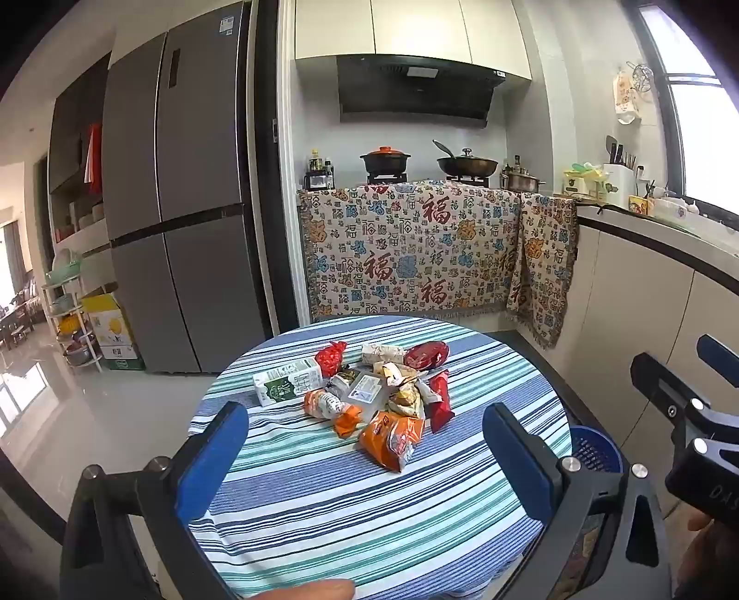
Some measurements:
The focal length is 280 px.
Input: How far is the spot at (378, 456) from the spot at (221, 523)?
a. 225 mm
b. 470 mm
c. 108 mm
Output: a. 225 mm
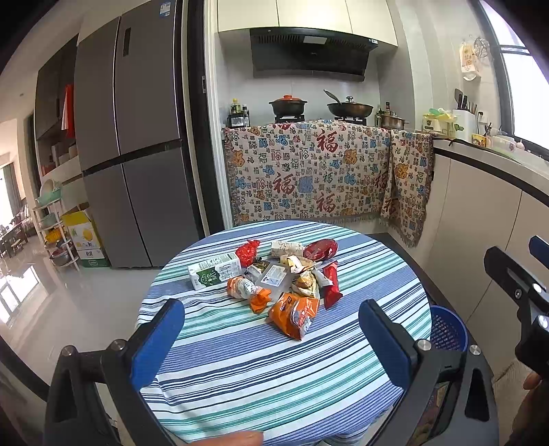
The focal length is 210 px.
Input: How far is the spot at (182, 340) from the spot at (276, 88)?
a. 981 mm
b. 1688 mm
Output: b. 1688 mm
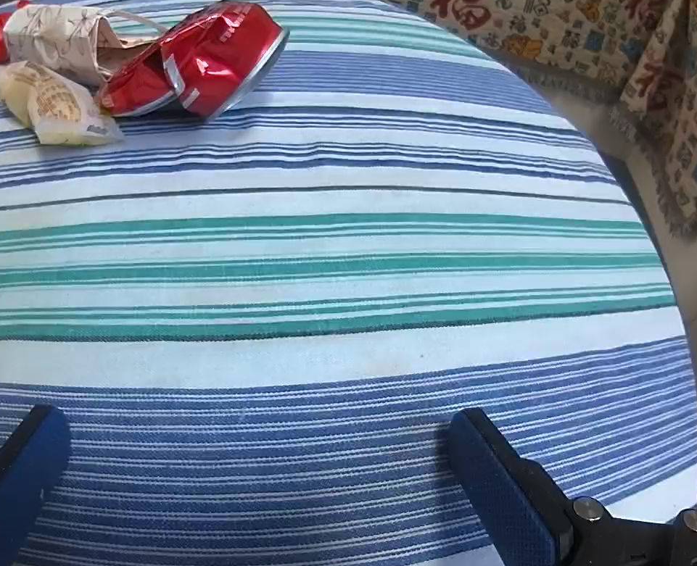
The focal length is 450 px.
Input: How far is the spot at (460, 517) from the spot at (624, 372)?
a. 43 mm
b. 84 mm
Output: b. 84 mm
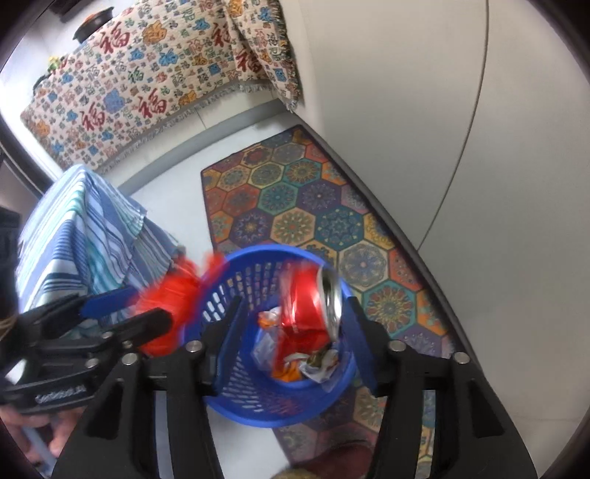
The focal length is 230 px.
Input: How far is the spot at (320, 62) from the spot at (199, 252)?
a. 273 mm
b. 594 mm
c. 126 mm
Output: b. 594 mm
